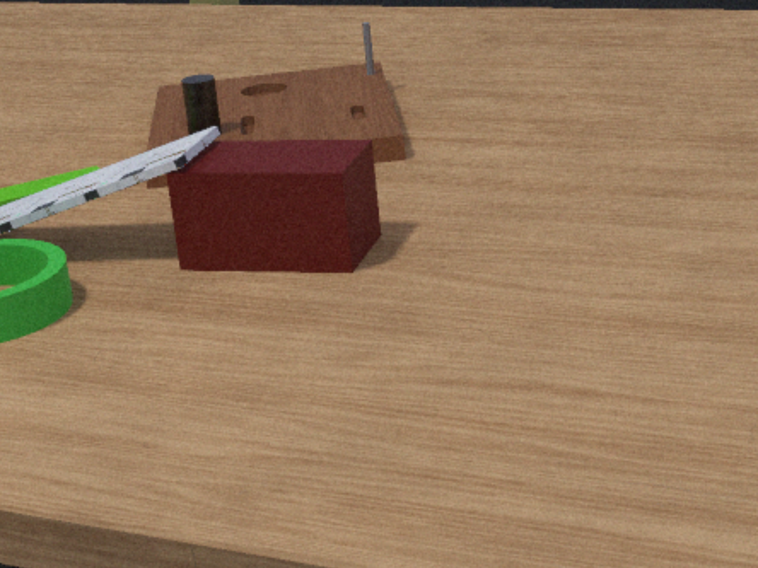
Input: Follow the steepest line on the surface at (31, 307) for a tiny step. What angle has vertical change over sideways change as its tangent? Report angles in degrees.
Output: 90
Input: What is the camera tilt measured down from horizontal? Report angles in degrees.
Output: 22
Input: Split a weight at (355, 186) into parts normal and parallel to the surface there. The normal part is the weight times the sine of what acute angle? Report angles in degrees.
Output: 0
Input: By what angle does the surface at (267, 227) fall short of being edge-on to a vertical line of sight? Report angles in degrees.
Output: 0
